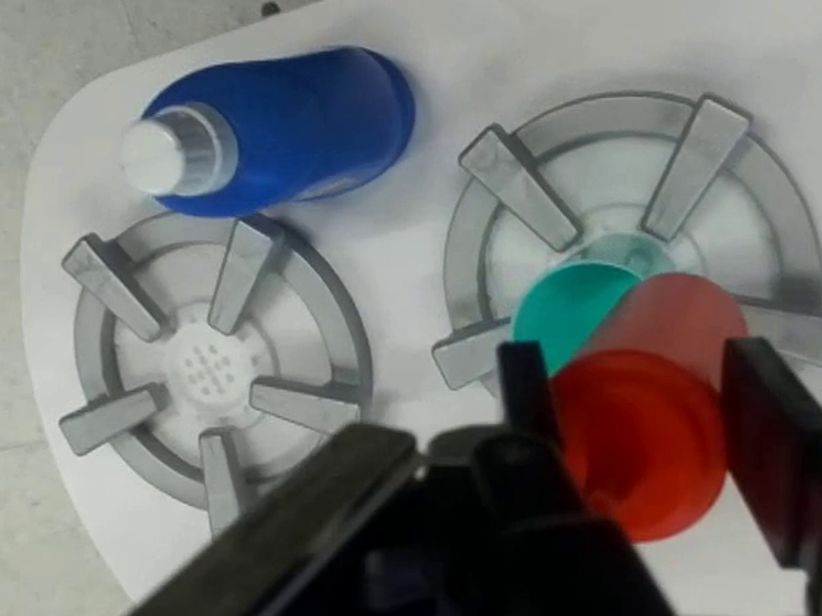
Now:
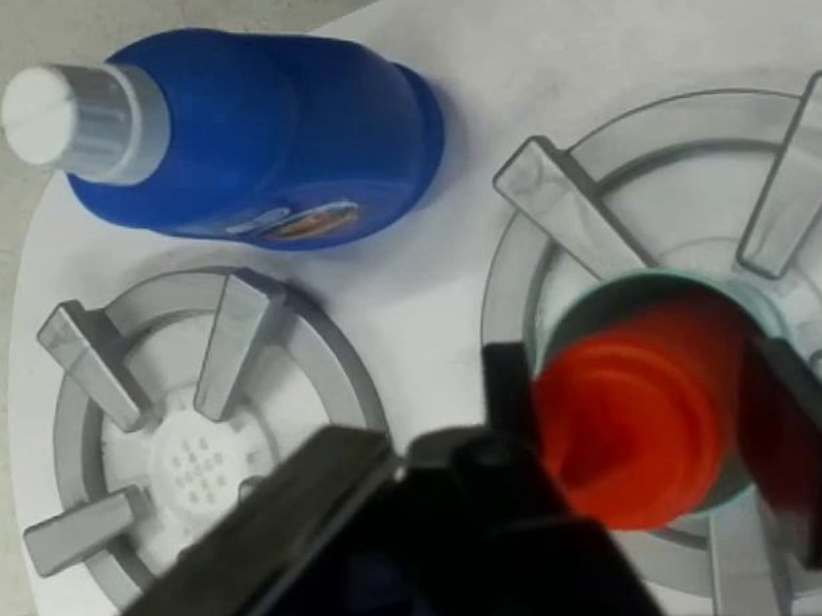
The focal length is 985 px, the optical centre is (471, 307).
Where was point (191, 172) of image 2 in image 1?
[252, 183]
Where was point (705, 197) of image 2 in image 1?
[616, 171]
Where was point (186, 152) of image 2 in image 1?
[248, 168]
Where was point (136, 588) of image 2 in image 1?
[157, 460]
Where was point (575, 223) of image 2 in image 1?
[522, 195]
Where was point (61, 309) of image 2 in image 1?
[83, 242]
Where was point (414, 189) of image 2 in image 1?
[392, 158]
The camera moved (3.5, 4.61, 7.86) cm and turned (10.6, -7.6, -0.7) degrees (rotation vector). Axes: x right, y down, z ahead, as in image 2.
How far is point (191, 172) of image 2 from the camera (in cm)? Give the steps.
Same point in image 1: (252, 183)
Lens distortion: small
Corrected for the turn = (252, 183) rotated by (-10.6, 7.6, 0.7) degrees = (388, 365)
Disparity in x = 388 - 191 = 197 px
Pixels from centre = 388 - 471 = -83 px
Depth = (focal length * move right - pixels from centre * move ahead) / disparity = (985 * 3.5 - (-83) * 7.86) / 197 = (3447.5 - (-652.38)) / 197 = 4099.88 / 197 = 20.8 cm
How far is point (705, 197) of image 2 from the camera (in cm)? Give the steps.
Same point in image 1: (616, 171)
Lens distortion: small
Corrected for the turn = (616, 171) rotated by (-10.6, 7.6, 0.7) degrees = (752, 356)
Disparity in y = 356 - 197 = 159 px
Pixels from centre = 356 - 307 = 49 px
Depth = (focal length * move down - pixels from centre * move ahead) / disparity = (985 * 4.61 - 49 * 7.86) / 159 = (4540.85 - 385.14) / 159 = 4155.71 / 159 = 26.1 cm
